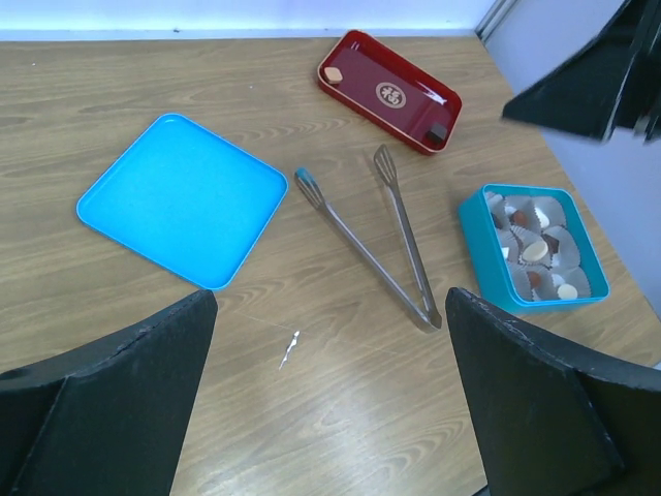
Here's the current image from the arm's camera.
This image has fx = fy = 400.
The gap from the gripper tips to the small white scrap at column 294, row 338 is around 32.4 cm.
